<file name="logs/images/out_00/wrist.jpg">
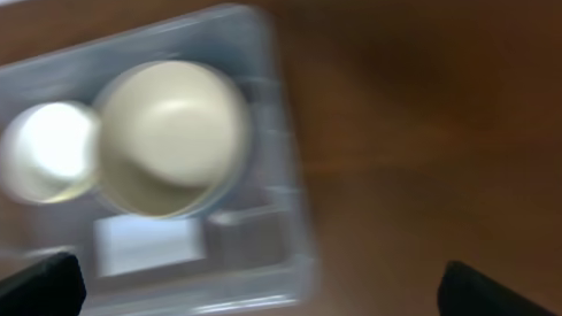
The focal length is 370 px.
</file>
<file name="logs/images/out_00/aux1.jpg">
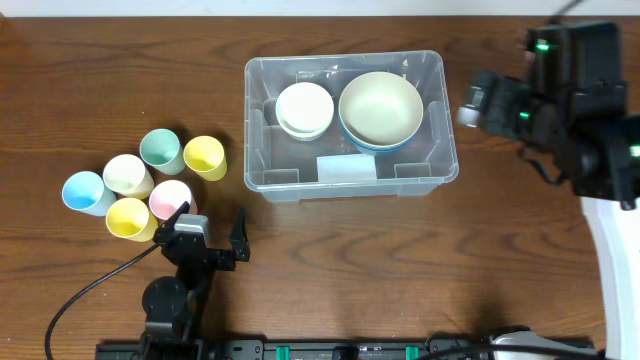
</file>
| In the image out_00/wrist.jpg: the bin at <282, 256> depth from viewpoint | 433mm |
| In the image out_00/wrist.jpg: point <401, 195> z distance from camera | 433mm |
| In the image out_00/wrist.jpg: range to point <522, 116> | 436mm |
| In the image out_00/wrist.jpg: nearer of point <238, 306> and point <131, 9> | point <238, 306> |
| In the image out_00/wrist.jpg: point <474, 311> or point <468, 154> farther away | point <468, 154> |
